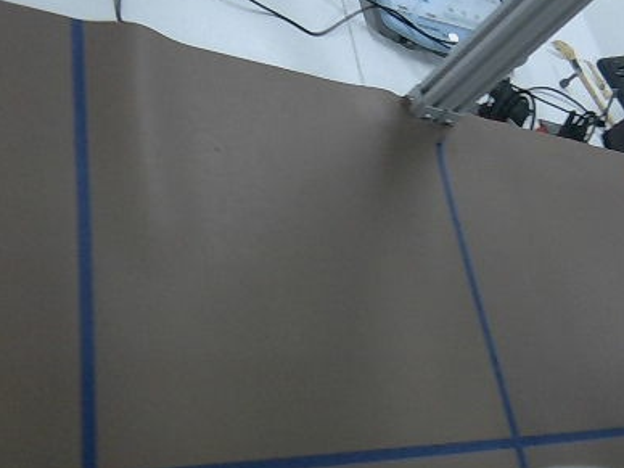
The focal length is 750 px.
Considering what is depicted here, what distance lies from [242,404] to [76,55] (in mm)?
324

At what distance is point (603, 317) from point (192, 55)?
549 millimetres

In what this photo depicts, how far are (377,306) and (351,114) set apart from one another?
8.70 inches

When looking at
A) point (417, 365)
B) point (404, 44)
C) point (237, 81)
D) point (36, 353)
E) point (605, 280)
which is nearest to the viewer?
point (36, 353)

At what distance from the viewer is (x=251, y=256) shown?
64.2cm

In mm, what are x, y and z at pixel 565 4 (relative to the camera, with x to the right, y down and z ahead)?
(244, -222, 713)

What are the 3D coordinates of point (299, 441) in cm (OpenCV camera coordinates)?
(-0.9, 16.2, 58.2)

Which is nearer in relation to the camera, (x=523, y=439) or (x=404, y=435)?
(x=404, y=435)

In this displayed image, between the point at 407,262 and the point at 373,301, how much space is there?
6.8cm

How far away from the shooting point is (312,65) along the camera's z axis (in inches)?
37.77

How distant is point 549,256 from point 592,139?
47.8 centimetres

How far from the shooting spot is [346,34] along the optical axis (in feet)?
3.364

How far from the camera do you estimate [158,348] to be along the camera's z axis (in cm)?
55.9

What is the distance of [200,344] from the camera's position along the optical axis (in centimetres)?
57.7

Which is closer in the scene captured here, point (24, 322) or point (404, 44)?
point (24, 322)

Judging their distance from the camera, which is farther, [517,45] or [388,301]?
[517,45]

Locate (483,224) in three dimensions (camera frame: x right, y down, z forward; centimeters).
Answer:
(19.1, -1.1, 82.5)

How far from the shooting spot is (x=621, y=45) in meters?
1.487

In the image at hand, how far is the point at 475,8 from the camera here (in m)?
1.190

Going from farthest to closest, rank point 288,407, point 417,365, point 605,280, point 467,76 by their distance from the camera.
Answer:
point 605,280 → point 467,76 → point 417,365 → point 288,407

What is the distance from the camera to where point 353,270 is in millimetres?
693

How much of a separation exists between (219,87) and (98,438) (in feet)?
1.142

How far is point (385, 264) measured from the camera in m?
0.718
